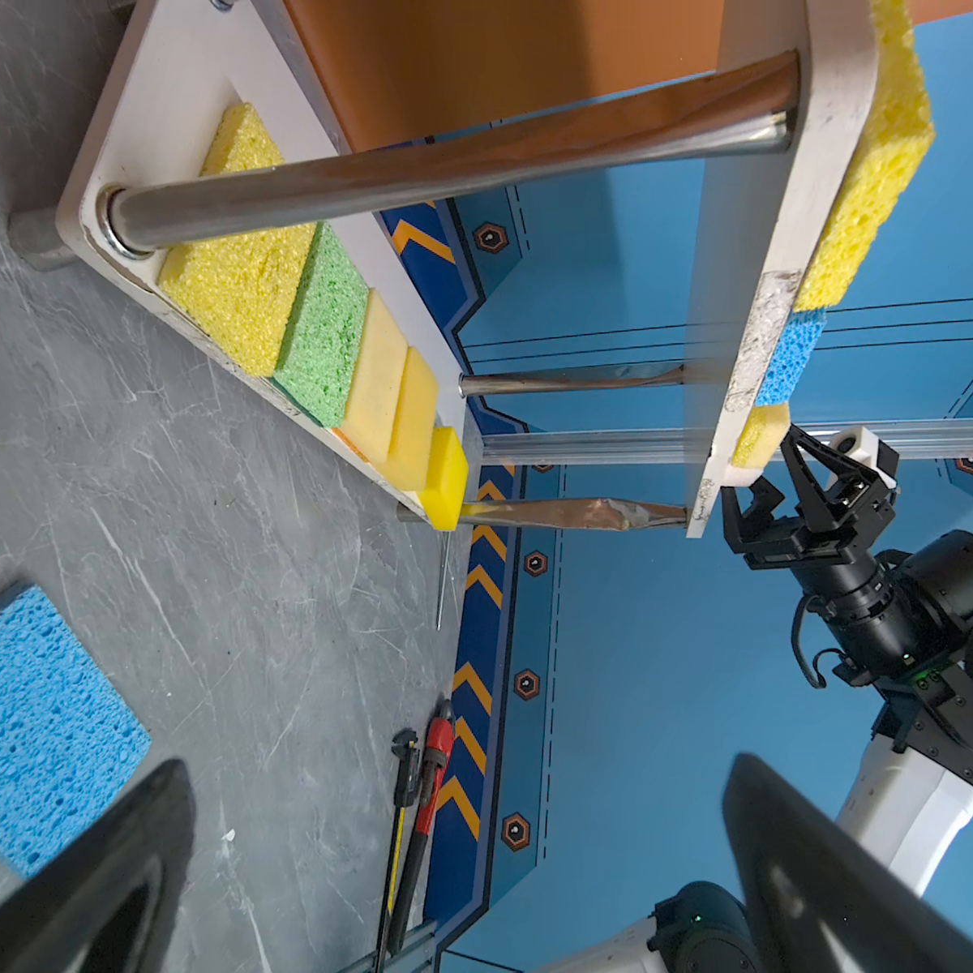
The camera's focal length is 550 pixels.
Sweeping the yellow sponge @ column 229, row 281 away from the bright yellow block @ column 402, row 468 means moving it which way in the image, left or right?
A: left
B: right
A
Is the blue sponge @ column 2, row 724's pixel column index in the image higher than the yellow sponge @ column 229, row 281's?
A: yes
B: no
B
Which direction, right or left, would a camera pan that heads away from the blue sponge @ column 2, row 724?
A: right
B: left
A
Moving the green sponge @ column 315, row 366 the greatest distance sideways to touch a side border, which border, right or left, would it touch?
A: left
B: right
B
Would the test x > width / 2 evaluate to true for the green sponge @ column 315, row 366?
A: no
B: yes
A
